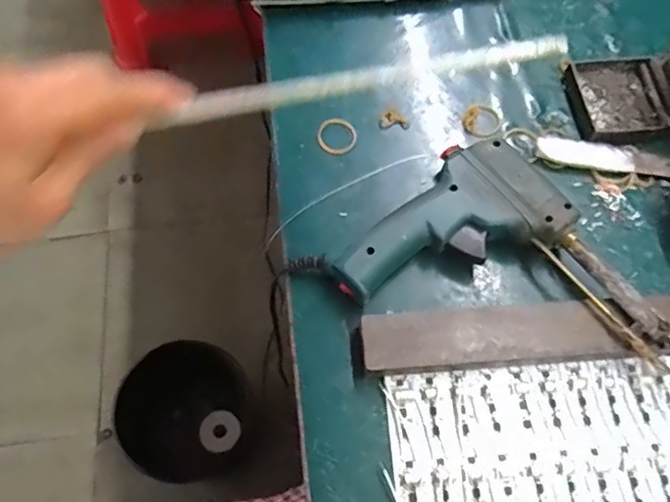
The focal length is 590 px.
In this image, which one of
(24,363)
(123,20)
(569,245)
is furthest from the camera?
(123,20)

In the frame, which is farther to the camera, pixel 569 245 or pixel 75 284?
pixel 75 284

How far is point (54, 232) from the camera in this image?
1.134 meters

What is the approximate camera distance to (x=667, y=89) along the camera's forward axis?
44.7cm

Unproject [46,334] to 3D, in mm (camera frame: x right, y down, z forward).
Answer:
(-535, 156, 1089)

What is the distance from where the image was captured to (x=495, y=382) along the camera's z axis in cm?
35.3

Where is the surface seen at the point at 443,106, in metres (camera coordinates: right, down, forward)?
(0.082, -0.109, 0.443)

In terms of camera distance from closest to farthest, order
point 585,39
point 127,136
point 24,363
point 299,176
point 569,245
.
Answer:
point 127,136 → point 569,245 → point 299,176 → point 585,39 → point 24,363

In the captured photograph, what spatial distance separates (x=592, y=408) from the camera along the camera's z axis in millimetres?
348

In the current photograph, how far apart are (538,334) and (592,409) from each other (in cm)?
5.4

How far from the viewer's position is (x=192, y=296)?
45.65 inches

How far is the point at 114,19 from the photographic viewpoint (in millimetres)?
1192

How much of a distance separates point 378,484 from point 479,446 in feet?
0.205

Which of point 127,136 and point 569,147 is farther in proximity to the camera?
point 569,147

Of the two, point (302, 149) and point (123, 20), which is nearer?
point (302, 149)

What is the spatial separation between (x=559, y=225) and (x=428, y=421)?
14.6cm

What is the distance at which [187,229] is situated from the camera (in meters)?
1.162

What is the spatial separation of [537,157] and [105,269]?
93.2 cm

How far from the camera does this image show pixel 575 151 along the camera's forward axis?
420mm

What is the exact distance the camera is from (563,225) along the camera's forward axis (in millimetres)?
368

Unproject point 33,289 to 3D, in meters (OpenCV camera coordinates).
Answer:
(-0.553, 0.071, 1.077)

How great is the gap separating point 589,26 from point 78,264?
97.0 centimetres
